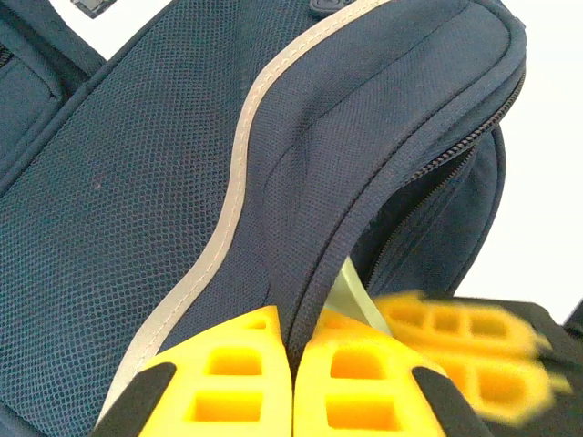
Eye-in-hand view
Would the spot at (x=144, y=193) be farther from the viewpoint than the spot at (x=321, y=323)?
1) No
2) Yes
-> 2) Yes
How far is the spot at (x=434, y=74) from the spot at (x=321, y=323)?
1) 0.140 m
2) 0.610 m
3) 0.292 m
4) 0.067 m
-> 4) 0.067 m
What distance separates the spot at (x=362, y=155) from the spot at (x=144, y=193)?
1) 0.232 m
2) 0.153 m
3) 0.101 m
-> 3) 0.101 m
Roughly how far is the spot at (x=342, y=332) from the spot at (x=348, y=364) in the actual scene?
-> 0.007 m
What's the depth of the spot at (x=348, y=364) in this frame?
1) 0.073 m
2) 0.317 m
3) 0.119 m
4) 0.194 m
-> 1) 0.073 m
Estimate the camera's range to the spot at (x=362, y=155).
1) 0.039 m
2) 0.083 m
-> 2) 0.083 m
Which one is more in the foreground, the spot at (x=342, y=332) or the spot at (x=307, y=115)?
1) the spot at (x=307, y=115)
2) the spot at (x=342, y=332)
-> 2) the spot at (x=342, y=332)
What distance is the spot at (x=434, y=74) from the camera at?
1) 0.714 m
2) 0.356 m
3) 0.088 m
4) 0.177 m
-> 3) 0.088 m
